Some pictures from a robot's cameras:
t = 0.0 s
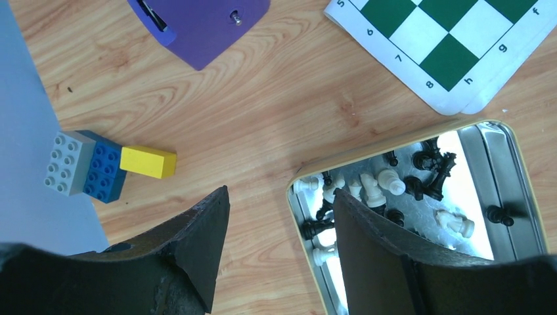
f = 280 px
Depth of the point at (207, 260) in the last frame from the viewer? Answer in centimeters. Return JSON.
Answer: {"value_cm": 10.6}
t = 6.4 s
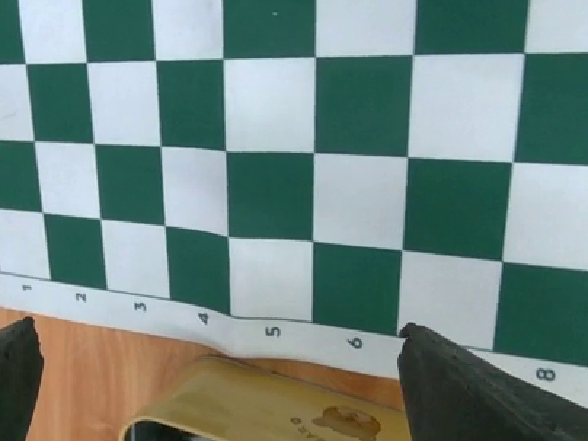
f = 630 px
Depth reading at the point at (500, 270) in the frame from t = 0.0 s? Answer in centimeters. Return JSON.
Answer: {"value_cm": 4.1}
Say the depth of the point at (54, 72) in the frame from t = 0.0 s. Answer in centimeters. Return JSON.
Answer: {"value_cm": 32.9}
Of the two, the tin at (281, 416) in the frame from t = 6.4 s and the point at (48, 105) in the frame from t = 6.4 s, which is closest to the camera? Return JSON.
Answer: {"value": "tin at (281, 416) in the frame from t = 6.4 s"}
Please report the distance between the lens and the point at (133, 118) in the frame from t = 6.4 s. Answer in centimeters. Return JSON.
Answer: {"value_cm": 28.4}
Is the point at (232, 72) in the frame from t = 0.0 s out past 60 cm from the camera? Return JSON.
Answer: {"value": false}
